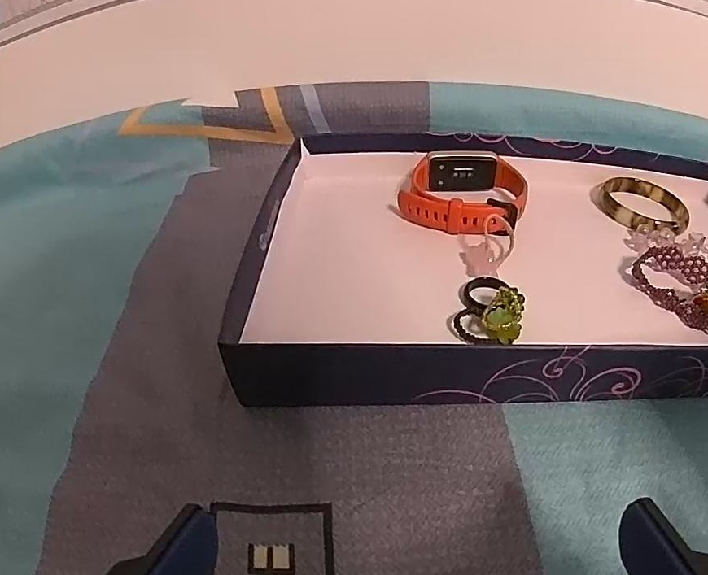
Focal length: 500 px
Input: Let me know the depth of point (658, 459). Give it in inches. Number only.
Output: 5.8
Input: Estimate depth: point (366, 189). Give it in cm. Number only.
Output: 30.2
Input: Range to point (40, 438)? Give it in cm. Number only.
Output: 17.0
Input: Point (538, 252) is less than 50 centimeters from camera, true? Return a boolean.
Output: true
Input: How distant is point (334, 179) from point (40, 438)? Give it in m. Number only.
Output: 0.224
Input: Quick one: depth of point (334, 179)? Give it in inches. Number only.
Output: 12.4
